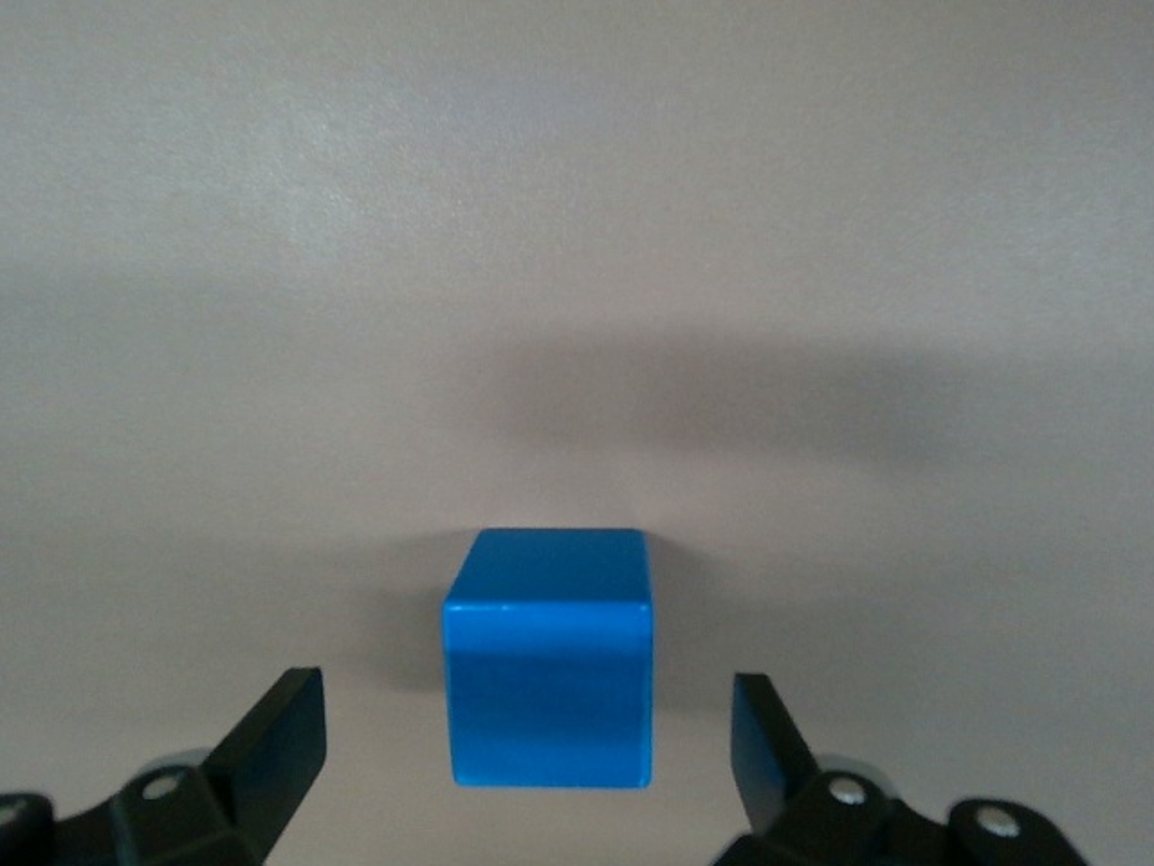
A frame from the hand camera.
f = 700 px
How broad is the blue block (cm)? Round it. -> 5 centimeters
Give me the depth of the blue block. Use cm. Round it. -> 15 centimeters
